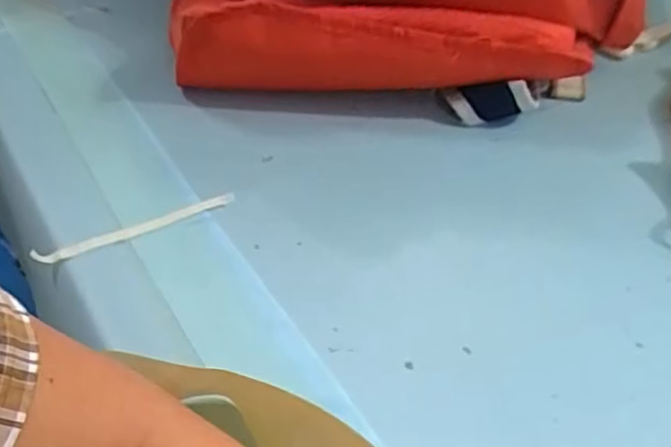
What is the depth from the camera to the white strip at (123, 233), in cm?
45.0
